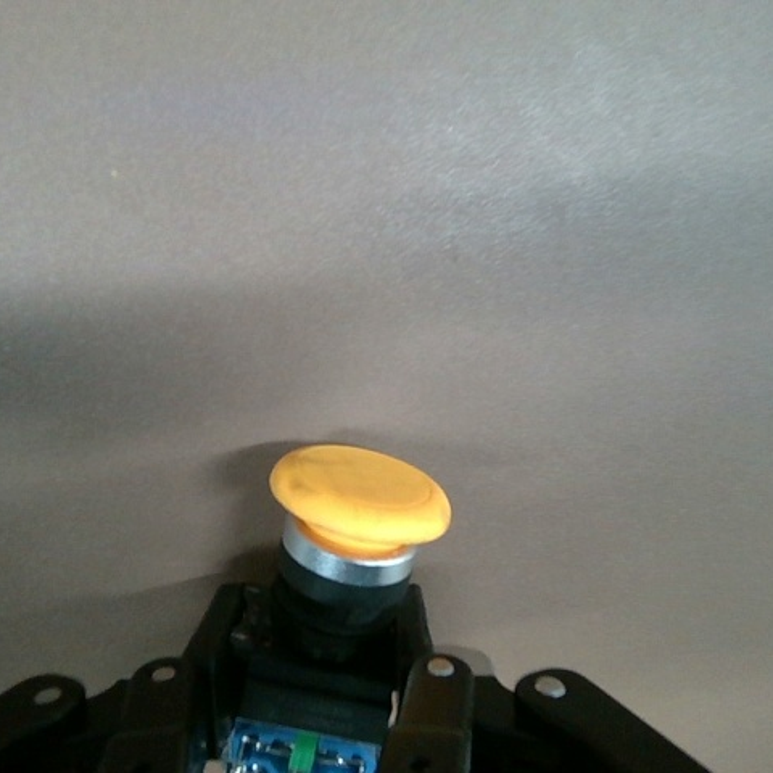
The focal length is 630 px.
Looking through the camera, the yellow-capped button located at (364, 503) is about 128 millimeters away.
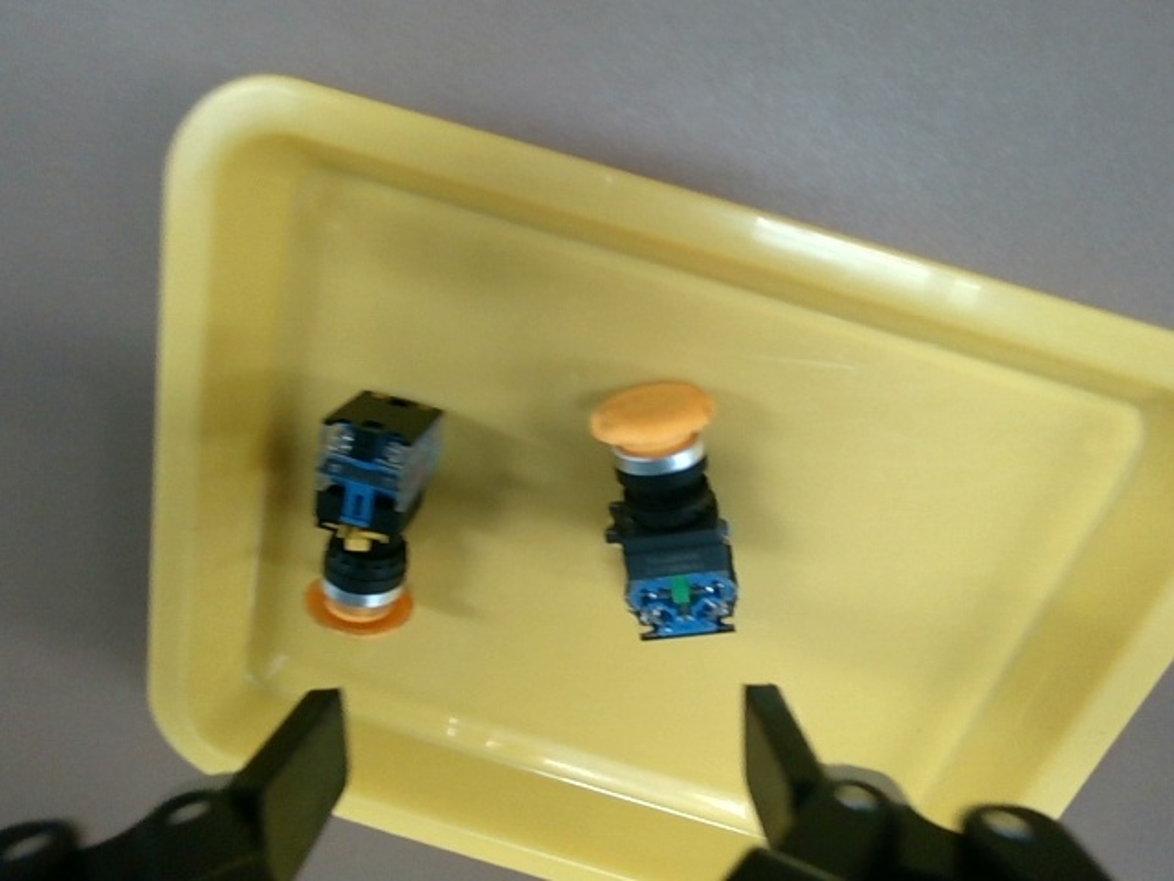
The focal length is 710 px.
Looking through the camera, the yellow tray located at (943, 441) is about 229 millimeters away.
